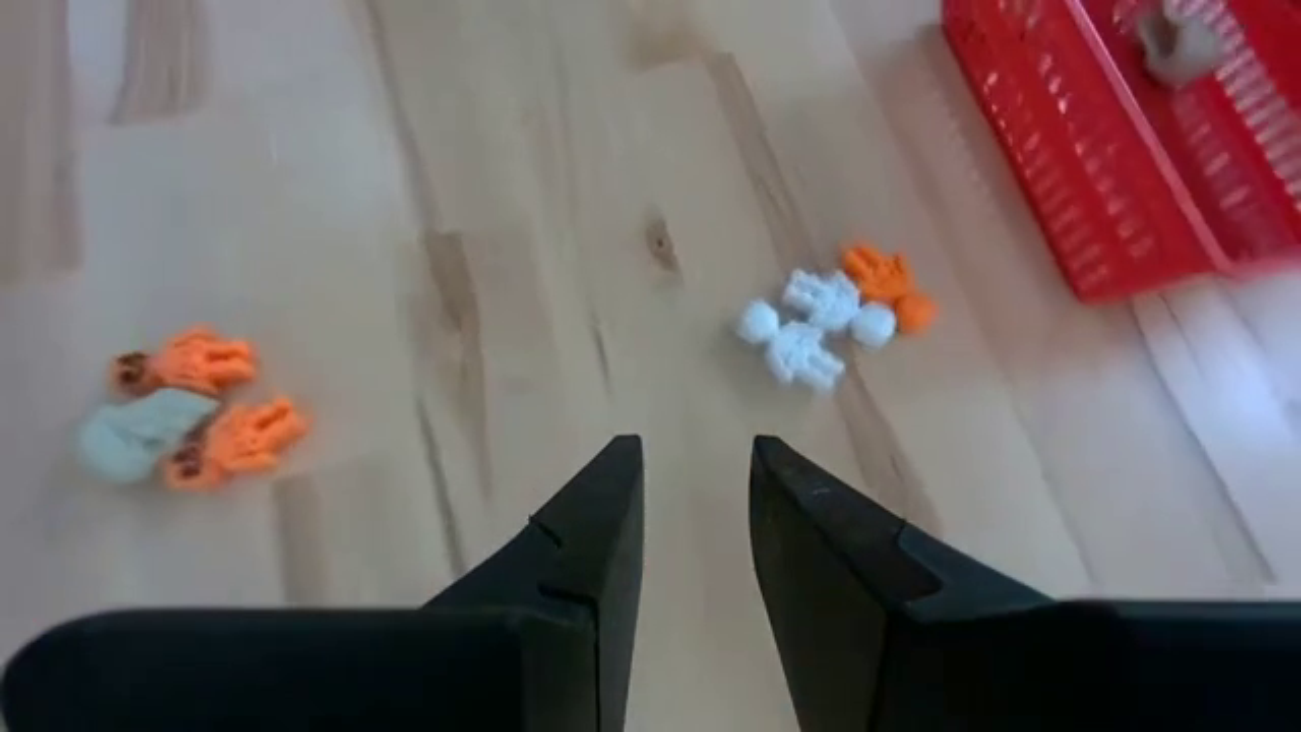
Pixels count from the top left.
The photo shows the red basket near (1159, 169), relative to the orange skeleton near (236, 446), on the right.
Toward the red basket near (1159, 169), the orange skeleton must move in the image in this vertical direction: up.
